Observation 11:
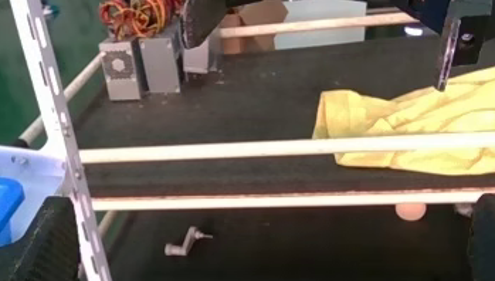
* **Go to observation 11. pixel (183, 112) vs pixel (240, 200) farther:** Pixel (183, 112)
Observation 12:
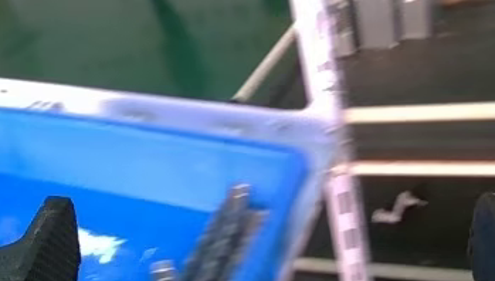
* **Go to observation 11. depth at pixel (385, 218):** 1.60 m
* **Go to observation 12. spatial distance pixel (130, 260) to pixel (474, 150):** 0.74 m
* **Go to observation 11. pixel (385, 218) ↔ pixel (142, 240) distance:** 0.63 m
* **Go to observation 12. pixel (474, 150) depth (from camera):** 1.04 m
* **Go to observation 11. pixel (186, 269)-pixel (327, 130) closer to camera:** Pixel (327, 130)
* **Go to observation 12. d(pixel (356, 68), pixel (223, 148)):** 0.93 m
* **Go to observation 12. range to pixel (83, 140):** 0.54 m
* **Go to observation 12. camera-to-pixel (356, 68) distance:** 1.38 m
